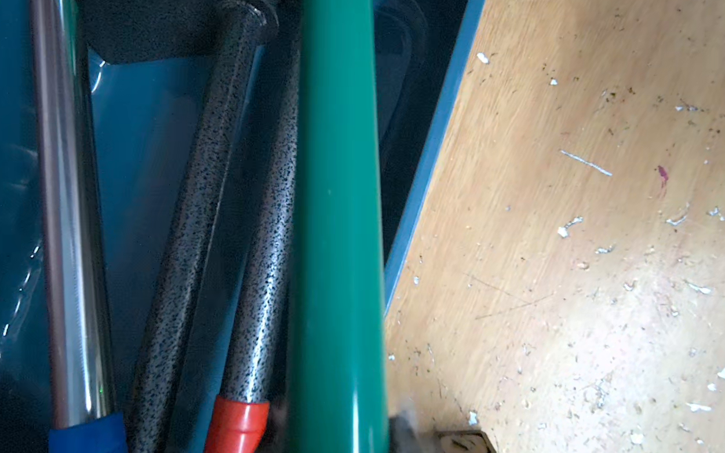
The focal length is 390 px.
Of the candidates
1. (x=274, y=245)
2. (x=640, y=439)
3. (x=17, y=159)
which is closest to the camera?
(x=274, y=245)

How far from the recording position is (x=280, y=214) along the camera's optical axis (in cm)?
19.3

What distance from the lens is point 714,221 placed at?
24.8 centimetres

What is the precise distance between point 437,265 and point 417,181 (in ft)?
0.27

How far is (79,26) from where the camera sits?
0.17 m

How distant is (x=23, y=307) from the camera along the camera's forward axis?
0.788 feet

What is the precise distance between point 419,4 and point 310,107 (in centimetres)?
17.6

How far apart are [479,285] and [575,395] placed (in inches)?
3.12

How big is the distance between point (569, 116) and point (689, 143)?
2.72 inches

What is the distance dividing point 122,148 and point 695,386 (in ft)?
1.23

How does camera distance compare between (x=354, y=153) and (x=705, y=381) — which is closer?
(x=354, y=153)

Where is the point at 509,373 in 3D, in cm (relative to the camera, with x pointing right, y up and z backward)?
(8.6, -8.2, -24.5)

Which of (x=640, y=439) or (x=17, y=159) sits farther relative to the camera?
(x=640, y=439)

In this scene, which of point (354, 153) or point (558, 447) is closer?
point (354, 153)

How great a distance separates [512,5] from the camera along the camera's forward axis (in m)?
0.25

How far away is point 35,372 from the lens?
24.0 centimetres

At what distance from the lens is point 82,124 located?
161 mm

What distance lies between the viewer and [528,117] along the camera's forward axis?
251 millimetres

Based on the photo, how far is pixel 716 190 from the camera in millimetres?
248

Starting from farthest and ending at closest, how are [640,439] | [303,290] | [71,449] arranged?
[640,439] > [71,449] > [303,290]

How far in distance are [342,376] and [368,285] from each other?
0.02 m

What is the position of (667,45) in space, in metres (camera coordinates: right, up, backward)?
(0.183, 0.104, -0.252)

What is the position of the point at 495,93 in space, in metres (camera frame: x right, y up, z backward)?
(0.082, 0.079, -0.252)
